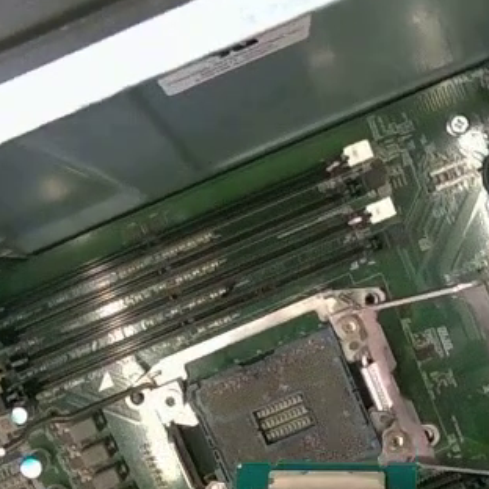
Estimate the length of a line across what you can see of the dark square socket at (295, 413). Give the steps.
Actual size: about 5.7 cm
Edges: (216, 447), (356, 389)
Size in the image = sqrt((356 - 216)^2 + (447 - 389)^2) = 152 px
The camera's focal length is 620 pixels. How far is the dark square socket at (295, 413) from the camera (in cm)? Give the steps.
Depth = focal length * actual size / size in the image = 620 * 5.7 / 152 = 23.2 cm
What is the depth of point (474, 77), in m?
0.22
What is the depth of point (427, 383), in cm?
23.5
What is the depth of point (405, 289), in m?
0.23
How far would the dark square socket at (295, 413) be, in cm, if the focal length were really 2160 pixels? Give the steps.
Depth = focal length * actual size / size in the image = 2160 * 5.7 / 152 = 81.0 cm
